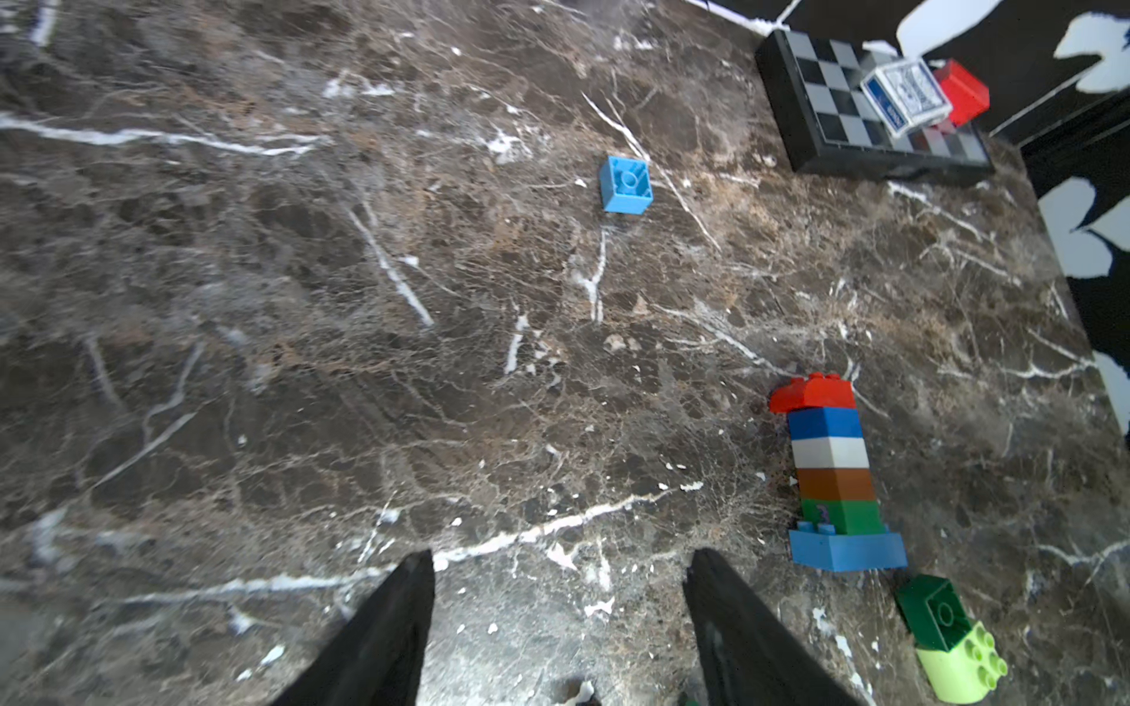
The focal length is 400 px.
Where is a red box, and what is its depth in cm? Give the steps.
Location: (963, 89)
Endpoints: (953, 60), (973, 117)
Apparent size = sqrt((973 - 953)^2 + (117 - 60)^2) = 60 px
True size ≈ 6.3 cm
Depth = focal length * true size / apparent size = 400 * 6.3 / 60 = 42.0 cm
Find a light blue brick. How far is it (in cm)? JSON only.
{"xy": [833, 552], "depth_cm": 24.7}
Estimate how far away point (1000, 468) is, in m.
0.360
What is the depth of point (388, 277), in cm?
24.4
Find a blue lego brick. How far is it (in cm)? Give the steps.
Location: (625, 182)
Endpoints: (626, 158), (626, 213)
Apparent size = 213 - 158 = 55 px
True size ≈ 4.0 cm
Depth = focal length * true size / apparent size = 400 * 4.0 / 55 = 29.1 cm
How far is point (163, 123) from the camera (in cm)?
23.0
